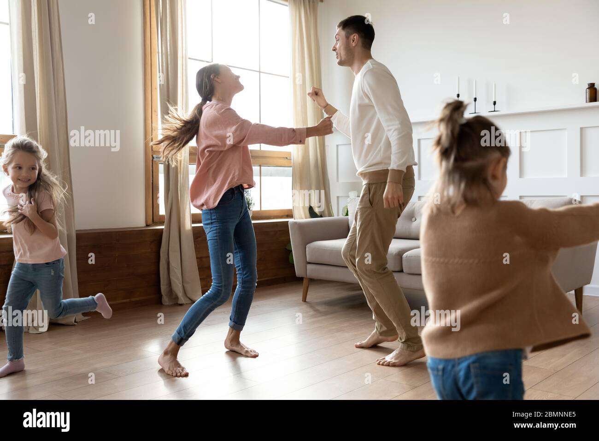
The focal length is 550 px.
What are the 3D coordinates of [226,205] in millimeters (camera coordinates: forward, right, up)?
(2393, -321, 65)

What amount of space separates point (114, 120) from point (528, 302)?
11.9 feet

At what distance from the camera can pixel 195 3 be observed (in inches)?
184

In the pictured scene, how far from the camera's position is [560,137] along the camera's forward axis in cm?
423

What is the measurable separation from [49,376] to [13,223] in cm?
69

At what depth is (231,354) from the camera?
2705 mm

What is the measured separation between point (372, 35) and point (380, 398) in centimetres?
164

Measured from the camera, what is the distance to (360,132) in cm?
252

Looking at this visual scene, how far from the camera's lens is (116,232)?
379cm

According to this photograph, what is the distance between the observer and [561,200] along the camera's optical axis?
135 inches

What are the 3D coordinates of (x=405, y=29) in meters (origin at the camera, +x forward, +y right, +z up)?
(5.19, 1.00, 1.81)

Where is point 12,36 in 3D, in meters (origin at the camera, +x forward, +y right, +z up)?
(3.38, -1.77, 1.14)

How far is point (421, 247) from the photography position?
1.12m

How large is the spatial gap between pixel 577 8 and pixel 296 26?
245 centimetres

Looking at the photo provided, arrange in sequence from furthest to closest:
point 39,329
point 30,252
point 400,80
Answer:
point 400,80, point 39,329, point 30,252

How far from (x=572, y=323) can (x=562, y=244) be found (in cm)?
17

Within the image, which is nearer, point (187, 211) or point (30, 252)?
point (30, 252)

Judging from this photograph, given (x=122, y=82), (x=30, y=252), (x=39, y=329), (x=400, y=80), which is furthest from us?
(x=400, y=80)

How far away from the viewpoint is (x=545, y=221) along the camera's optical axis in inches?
40.9

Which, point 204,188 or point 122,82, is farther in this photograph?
point 122,82

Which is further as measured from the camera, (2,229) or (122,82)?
(122,82)

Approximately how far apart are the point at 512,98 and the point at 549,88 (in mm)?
291

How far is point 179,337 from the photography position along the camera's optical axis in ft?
7.90
